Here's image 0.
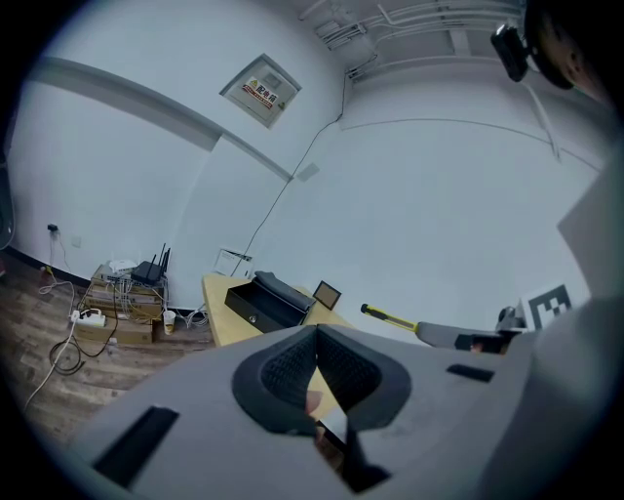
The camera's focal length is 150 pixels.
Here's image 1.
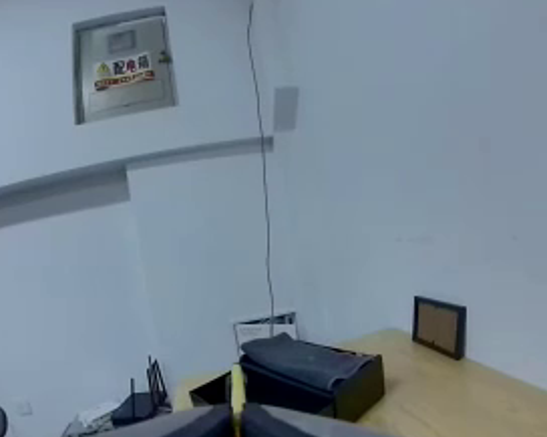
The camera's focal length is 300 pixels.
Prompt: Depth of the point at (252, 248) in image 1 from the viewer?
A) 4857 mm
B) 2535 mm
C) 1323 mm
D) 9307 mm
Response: C)

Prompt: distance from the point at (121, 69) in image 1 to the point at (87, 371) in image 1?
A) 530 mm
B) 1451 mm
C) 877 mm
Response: B)

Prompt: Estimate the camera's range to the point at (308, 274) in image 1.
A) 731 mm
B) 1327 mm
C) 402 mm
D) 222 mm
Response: B)

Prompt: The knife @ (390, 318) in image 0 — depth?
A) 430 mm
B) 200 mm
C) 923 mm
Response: B)

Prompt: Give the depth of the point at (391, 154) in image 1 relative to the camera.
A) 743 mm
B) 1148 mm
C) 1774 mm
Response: A)

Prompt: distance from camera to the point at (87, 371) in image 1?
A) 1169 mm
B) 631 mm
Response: A)

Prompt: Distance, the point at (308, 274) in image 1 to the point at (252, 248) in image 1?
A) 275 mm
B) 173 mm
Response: A)

